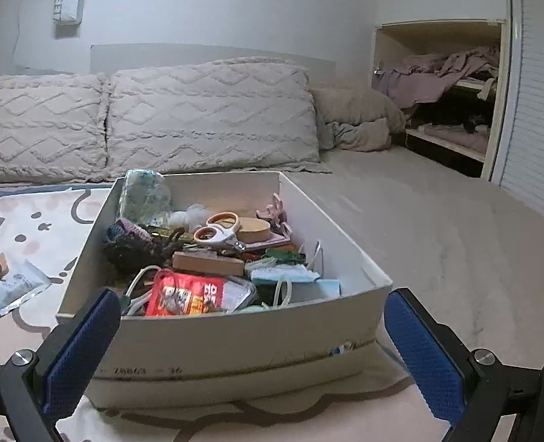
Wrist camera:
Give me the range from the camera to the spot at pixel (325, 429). 218 millimetres
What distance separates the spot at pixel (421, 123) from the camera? 1308 millimetres
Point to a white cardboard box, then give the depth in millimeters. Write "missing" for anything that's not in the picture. (231, 339), 210 millimetres
